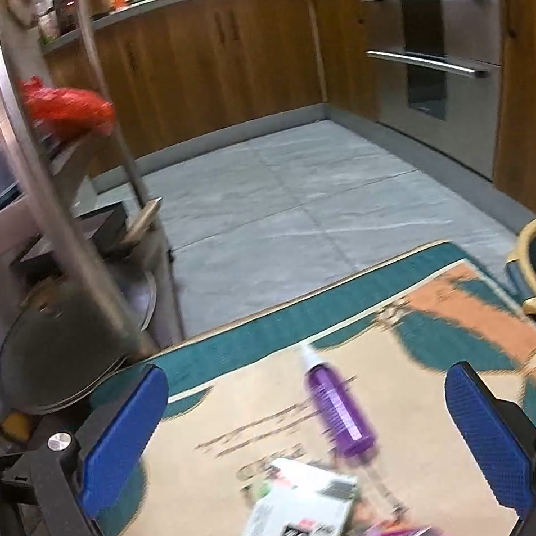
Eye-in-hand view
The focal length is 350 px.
1. To be centred horizontally in the shot, must the purple bottle move to the right or to the left?
left
2. With the gripper camera view in mind, would the purple bottle be wider than 80 millimeters? (yes/no)
No
